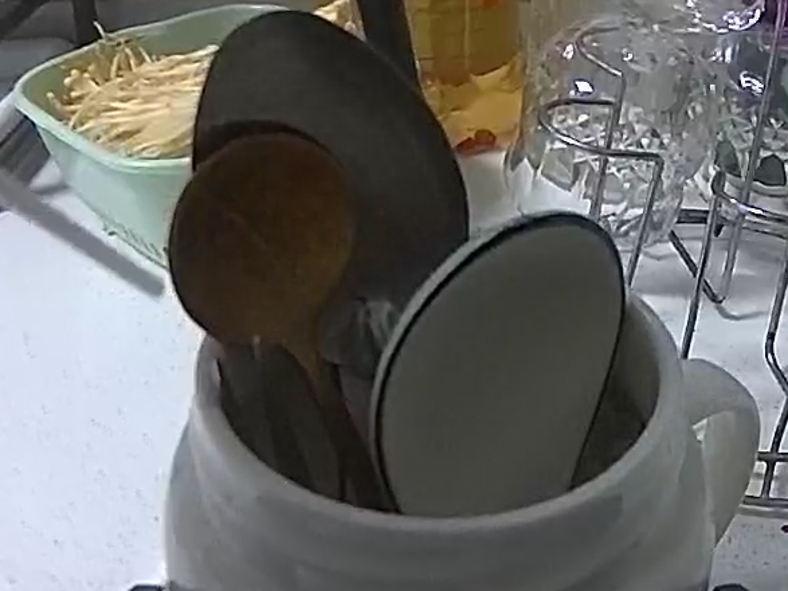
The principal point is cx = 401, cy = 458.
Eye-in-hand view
Q: Using a camera-centered coordinate system with x right, y down, z forward, where is the black ladle, in centimeters?
A: -1.1, -2.6, 10.6
